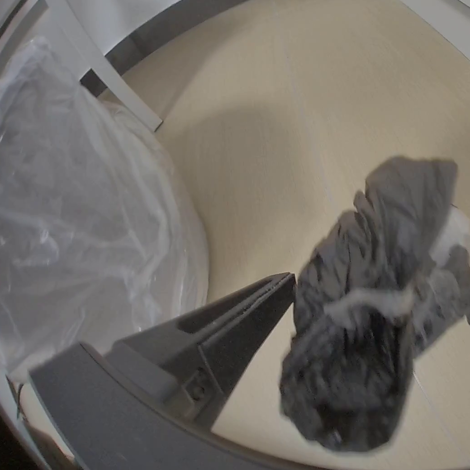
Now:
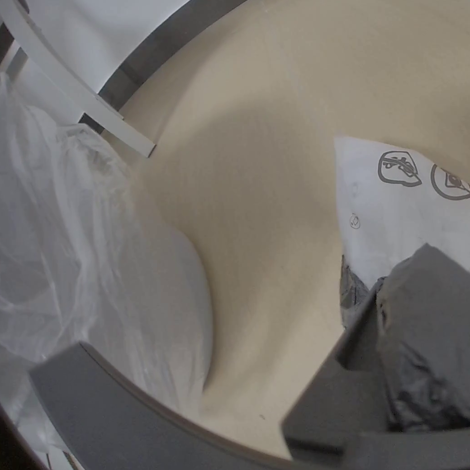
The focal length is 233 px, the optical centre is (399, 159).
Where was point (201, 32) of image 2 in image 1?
[212, 17]
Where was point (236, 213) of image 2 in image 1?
[237, 194]
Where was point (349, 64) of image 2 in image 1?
[342, 88]
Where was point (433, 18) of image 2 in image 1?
[416, 59]
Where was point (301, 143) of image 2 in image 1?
[296, 148]
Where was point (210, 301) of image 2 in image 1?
[207, 259]
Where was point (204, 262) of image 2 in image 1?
[205, 228]
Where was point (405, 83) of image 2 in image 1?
[381, 114]
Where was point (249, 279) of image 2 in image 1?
[242, 245]
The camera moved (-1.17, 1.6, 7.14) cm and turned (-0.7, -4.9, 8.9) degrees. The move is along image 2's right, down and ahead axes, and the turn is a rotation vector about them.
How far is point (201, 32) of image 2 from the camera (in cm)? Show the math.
In image 1: (212, 17)
Lens distortion: too large to triangulate
Estimated depth ≈ 47.9 cm
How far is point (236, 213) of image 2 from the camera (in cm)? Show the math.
In image 1: (237, 194)
Lens distortion: too large to triangulate
Estimated depth ≈ 18.7 cm
